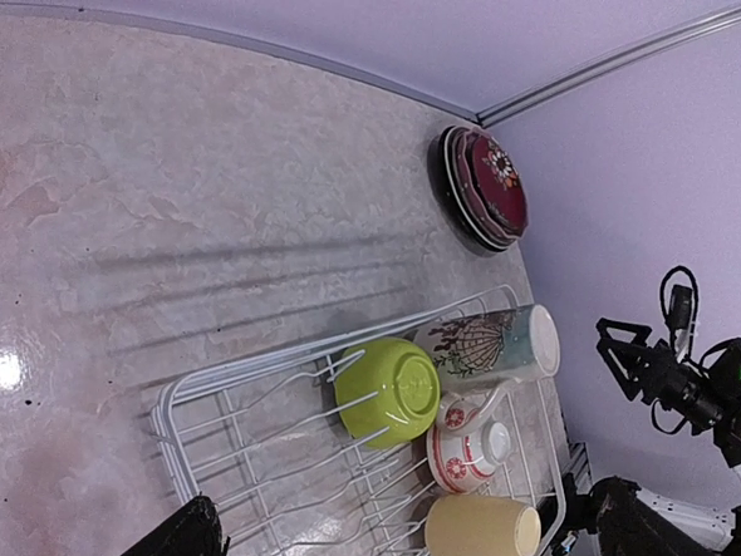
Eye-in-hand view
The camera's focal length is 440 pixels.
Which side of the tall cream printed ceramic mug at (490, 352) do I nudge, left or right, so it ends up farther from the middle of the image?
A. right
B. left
B. left
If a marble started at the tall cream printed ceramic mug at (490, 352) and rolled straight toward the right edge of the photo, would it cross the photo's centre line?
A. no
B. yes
A. no
